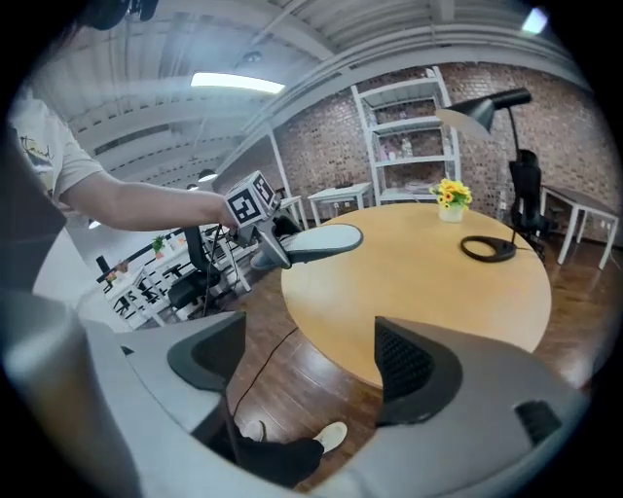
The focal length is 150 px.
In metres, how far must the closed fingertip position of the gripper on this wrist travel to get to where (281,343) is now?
1.207

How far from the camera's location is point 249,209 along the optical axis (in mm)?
258

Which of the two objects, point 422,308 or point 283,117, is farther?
point 283,117

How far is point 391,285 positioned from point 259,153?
4215 millimetres

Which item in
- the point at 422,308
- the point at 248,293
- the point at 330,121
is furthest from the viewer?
the point at 330,121

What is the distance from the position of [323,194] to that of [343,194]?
0.401 meters

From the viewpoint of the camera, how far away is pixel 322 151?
2555 millimetres

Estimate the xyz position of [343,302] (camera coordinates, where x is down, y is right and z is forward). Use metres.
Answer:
(0.130, 0.073, 0.304)

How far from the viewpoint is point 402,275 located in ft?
1.057

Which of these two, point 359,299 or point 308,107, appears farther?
point 308,107

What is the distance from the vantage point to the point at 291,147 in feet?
9.395

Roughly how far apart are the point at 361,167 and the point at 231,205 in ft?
8.678

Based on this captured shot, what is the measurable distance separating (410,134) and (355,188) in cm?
120.4

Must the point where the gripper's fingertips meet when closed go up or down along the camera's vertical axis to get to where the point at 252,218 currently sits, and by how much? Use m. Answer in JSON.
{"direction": "up", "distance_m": 0.101}

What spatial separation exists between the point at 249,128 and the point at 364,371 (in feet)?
14.083

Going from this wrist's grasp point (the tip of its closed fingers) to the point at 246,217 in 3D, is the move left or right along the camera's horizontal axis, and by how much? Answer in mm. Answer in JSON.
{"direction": "left", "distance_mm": 113}

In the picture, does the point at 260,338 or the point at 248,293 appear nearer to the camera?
the point at 260,338

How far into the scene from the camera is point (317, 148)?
2567mm

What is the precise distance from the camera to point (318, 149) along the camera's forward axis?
257.6 centimetres

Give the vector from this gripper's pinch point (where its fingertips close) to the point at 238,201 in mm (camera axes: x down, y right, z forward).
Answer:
(-131, -125, 146)

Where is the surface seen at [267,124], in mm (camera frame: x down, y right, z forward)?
(-2747, -976, 2734)

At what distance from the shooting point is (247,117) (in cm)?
246.0

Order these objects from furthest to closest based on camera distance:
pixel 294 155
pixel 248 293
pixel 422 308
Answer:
pixel 294 155 > pixel 248 293 > pixel 422 308

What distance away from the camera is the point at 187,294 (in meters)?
1.182

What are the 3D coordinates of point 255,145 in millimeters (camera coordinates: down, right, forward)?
(-2598, -1432, 3311)

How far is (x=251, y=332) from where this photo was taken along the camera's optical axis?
1178 mm

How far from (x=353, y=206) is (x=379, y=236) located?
2.429 metres
